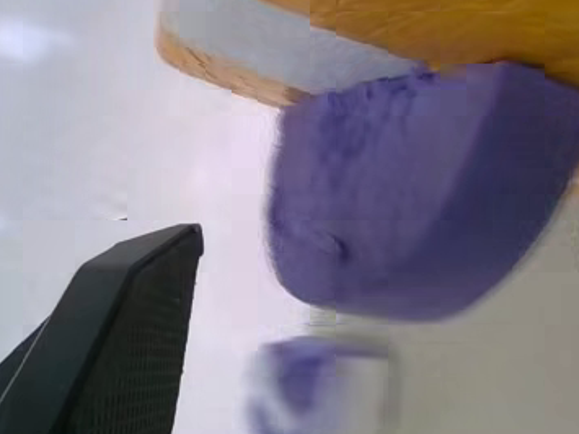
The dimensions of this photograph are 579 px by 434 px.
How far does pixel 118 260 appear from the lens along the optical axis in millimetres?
83

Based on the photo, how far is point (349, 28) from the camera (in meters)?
0.079

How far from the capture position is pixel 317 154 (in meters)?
0.110

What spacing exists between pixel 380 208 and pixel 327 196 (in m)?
0.017

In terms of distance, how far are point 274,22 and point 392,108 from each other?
0.066 feet

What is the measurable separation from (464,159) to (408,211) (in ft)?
0.039

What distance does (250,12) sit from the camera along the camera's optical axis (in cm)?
8.7

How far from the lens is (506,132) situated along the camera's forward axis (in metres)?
0.075

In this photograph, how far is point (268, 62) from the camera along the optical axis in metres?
0.107

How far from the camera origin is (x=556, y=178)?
8.3 cm

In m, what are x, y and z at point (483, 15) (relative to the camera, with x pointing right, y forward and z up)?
(0.021, 0.066, 0.021)

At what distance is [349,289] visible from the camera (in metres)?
0.101

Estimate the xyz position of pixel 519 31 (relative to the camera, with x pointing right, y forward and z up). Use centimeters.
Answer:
(2.5, 6.7, 2.0)

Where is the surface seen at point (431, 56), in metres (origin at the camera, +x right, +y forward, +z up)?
(0.018, 0.079, 0.020)

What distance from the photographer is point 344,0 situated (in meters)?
0.072
